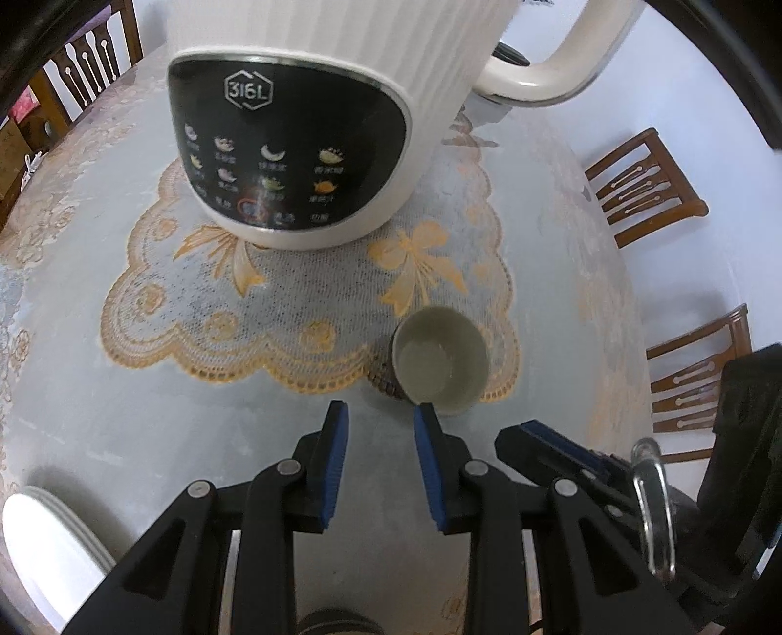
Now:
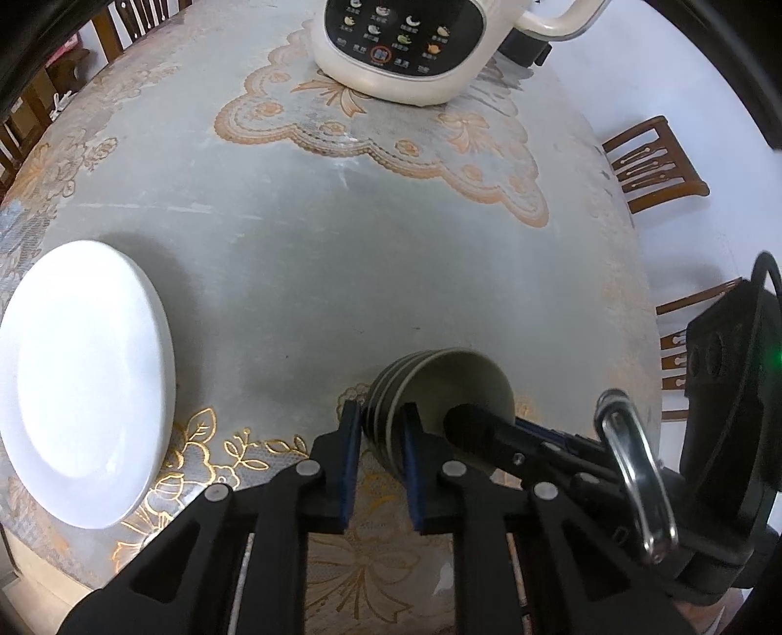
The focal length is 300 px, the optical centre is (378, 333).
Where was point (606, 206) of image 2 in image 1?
[602, 293]
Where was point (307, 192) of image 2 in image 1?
[202, 442]
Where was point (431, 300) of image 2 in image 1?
[350, 546]
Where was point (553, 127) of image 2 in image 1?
[537, 192]
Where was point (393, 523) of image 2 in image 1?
out of view
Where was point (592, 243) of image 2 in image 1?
[579, 371]
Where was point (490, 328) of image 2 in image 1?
[422, 553]
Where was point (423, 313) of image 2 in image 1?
[341, 559]
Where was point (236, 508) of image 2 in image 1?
on the gripper
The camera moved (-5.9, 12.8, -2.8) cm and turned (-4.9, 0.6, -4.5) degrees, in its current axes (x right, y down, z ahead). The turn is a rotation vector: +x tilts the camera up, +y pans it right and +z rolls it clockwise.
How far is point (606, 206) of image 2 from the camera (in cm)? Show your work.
In image 1: (602, 293)
Lens distortion: too large to triangulate
Depth by eye: about 29.9 cm
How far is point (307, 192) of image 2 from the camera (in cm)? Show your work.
In image 1: (202, 442)
Lens distortion: too large to triangulate
Depth by eye: about 16.7 cm
